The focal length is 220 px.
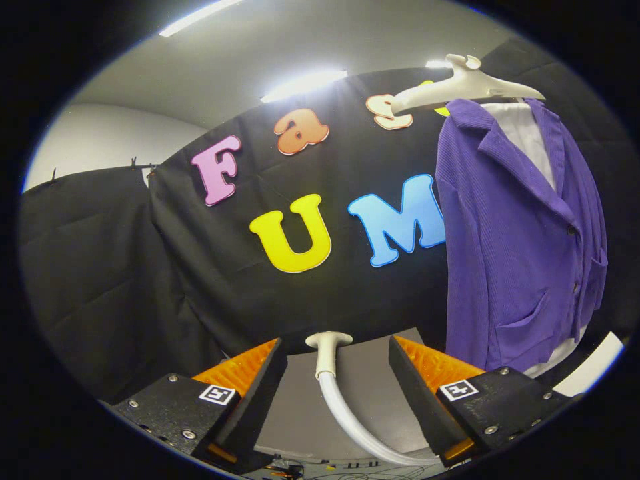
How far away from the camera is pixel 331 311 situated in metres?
0.85

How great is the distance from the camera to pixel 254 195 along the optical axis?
2.721 feet

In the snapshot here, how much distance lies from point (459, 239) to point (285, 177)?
0.71 metres

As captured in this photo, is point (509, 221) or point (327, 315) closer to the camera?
point (509, 221)

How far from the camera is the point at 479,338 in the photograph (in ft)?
0.85

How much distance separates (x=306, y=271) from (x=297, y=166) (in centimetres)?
48.1

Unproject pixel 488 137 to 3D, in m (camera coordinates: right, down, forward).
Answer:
(0.220, -0.162, 0.194)

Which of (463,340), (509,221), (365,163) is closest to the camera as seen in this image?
(509,221)

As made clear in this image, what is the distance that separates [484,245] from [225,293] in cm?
88.5

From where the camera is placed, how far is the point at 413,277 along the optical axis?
0.80 metres

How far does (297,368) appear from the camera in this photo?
1.234 ft

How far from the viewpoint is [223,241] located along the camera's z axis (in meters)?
0.82

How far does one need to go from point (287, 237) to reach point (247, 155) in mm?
429

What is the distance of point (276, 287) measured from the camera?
0.84 metres

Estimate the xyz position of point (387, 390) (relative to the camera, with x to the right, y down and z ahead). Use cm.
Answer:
(10.3, 27.2, 25.3)

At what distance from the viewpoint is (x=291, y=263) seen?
33.16 inches

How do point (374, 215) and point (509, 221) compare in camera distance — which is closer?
point (509, 221)
